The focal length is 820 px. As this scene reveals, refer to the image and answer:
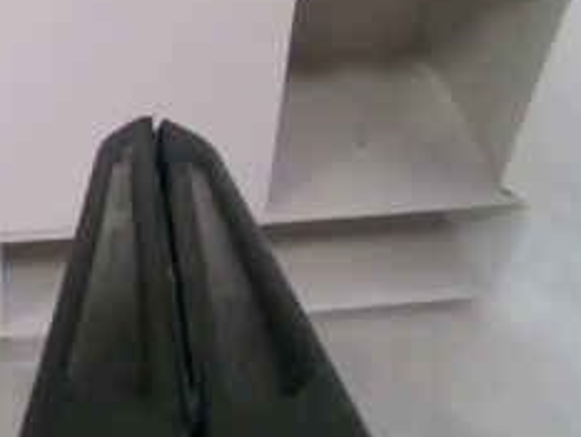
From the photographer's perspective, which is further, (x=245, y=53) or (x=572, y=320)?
(x=572, y=320)

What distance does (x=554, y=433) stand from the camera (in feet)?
2.603

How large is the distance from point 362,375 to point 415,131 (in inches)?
9.46

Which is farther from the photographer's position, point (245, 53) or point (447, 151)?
point (447, 151)

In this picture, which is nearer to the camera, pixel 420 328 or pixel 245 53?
pixel 245 53

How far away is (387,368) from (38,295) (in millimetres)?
336

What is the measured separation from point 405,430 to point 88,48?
0.434m

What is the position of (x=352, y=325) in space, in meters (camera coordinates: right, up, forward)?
(0.055, -0.104, 0.837)

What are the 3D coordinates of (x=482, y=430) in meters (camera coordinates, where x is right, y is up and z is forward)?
(0.159, -0.184, 0.780)

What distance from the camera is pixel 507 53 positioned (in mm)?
776

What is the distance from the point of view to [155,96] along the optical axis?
61.3 centimetres

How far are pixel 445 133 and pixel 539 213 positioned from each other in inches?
4.50

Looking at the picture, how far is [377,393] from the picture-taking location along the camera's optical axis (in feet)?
2.559

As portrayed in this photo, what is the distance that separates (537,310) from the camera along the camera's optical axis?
0.892 meters

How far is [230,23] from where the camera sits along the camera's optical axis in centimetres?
58.8

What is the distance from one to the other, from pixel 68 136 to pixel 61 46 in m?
0.080

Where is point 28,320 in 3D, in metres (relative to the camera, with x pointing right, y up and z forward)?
(-0.248, -0.099, 0.748)

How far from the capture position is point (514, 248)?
82.3 cm

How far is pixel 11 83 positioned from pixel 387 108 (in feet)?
1.366

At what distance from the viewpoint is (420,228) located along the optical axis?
87.3cm

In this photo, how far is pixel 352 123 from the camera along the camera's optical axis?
2.743 feet
